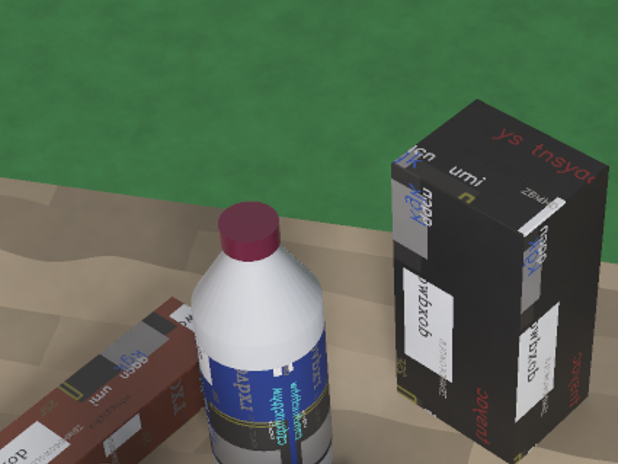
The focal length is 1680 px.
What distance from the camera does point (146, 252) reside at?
3.515 ft

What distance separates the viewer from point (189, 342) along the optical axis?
957 millimetres

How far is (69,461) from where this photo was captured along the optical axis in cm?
89.6

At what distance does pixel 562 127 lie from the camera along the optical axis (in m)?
2.55

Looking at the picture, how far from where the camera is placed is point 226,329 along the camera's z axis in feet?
2.75

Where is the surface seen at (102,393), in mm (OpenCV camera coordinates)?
(-114, 89, 931)

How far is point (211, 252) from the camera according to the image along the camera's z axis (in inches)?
42.05

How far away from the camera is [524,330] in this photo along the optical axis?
85.5cm

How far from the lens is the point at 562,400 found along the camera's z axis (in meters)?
0.93

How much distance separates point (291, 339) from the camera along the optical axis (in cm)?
83.9

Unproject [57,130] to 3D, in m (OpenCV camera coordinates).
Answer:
(-0.387, -0.156, 2.609)
